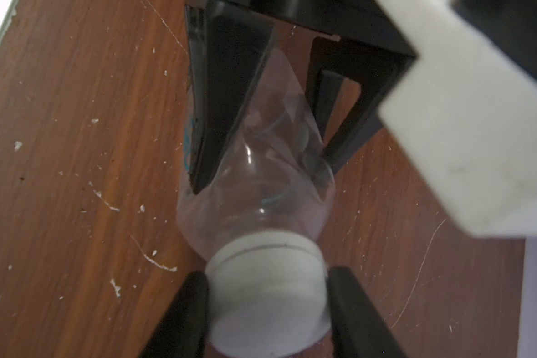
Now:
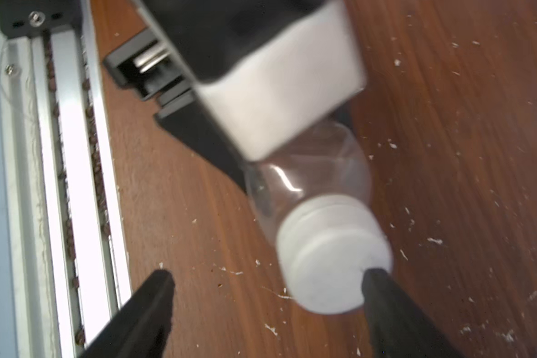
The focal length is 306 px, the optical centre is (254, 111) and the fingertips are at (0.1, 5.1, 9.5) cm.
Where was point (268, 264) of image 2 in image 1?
[152, 216]
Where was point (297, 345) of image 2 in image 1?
[134, 316]
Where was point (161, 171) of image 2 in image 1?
[87, 37]
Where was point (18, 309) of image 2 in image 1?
out of view
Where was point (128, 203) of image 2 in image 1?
[17, 42]
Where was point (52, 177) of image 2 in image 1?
out of view
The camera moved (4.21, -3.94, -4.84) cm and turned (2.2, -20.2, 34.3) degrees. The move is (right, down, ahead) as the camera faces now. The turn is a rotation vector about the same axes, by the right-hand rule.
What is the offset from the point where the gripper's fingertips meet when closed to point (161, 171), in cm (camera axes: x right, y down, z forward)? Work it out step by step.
Match in image 1: (87, 37)
Lens distortion: small, but non-square pixels can throw off triangulation
Estimated depth ≈ 27.5 cm
Right of the camera ≈ -8.4 cm
Down from the camera ≈ 5.1 cm
Offset = (right, down, depth) - fingertips = (-8.4, 5.1, 27.5) - (0.1, 5.1, 9.5) = (-8.5, 0.0, 18.0) cm
Would the fingertips close on that exact spot? no
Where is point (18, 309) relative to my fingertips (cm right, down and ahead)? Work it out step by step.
Match in image 1: out of view, so can't triangulate
Estimated depth ≈ 24.1 cm
Right of the camera ≈ -18.8 cm
Down from the camera ≈ 14.6 cm
Offset = (right, down, depth) - fingertips = (-18.8, 14.6, 24.1) - (0.1, 5.1, 9.5) = (-18.9, 9.5, 14.6) cm
Would the fingertips close on that exact spot? no
